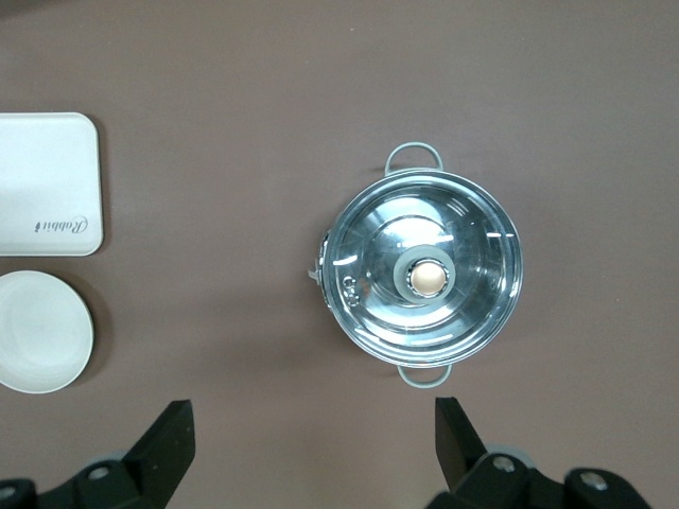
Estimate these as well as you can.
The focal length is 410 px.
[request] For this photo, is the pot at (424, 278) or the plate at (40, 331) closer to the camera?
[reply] pot
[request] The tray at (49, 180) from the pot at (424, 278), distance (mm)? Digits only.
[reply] 598
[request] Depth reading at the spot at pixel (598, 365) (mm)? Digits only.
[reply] 631
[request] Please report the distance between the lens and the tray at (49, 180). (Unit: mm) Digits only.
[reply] 638
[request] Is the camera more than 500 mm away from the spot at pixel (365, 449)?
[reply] Yes.
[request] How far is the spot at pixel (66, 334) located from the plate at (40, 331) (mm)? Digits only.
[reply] 44
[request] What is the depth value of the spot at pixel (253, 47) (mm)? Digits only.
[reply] 610
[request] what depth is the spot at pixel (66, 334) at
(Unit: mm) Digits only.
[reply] 659
